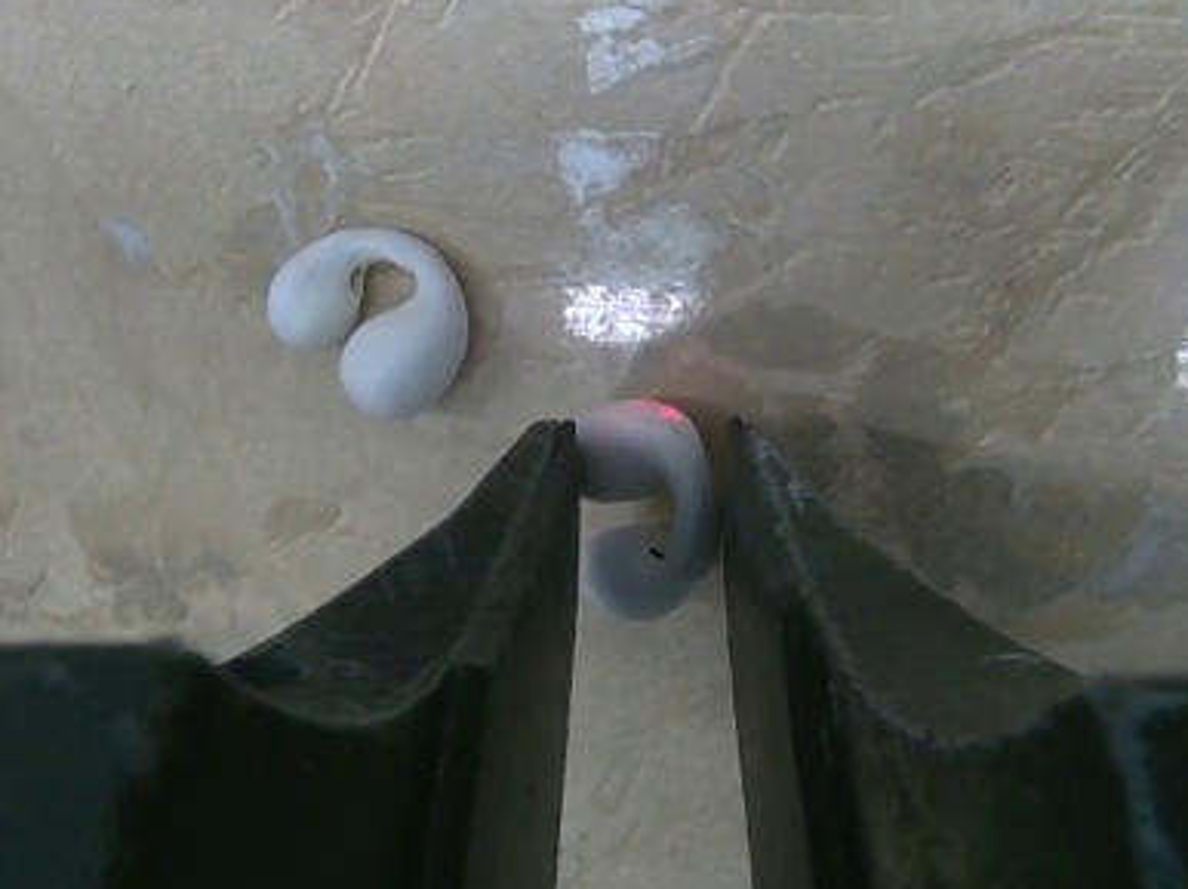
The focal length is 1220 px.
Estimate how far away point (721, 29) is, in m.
0.146
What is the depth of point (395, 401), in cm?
15.7
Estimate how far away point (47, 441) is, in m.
0.194
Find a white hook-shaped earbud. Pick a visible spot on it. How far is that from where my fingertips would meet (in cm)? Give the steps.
Where the fingertips would meet: pixel (653, 450), depth ≈ 14.9 cm
White hook-shaped earbud: pixel (404, 355), depth ≈ 15.6 cm
Ahead = object depth - fingertip depth = 15.6 - 14.9 = 0.7 cm
Right of the fingertips ≈ -3.2 cm
Down from the fingertips ≈ -1.1 cm
Straight-line distance = √(ahead² + right² + down²) = √(0.7² + (-3.2)² + (-1.1)²) = 3.5 cm
